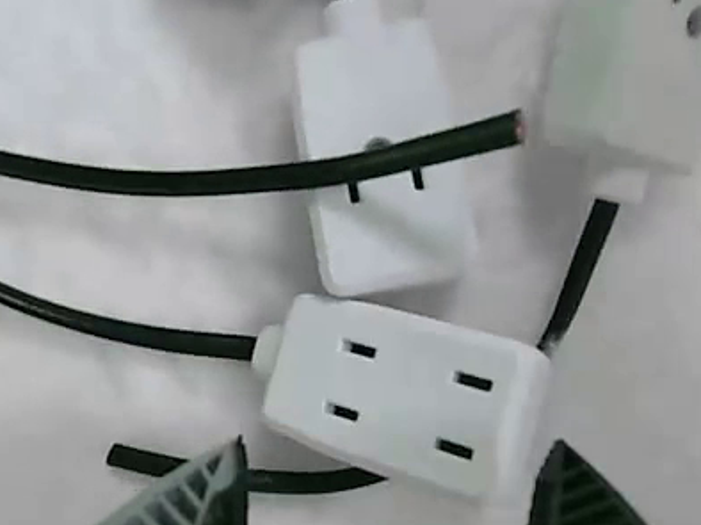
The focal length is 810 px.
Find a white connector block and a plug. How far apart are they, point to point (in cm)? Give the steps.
White connector block: at (394, 232), depth ~ 13.4 cm
Plug: at (394, 392), depth ~ 13.1 cm
Offset in the image plane ~ 2.6 cm
Depth offset = 13.4 - 13.1 = 0.3 cm
Total distance = sqrt(offset in the image plane**2 + depth offset**2) = sqrt(2.6**2 + 0.3**2) = 2.6 cm
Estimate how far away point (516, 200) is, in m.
0.149
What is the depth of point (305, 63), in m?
0.135
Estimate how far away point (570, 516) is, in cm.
11.0
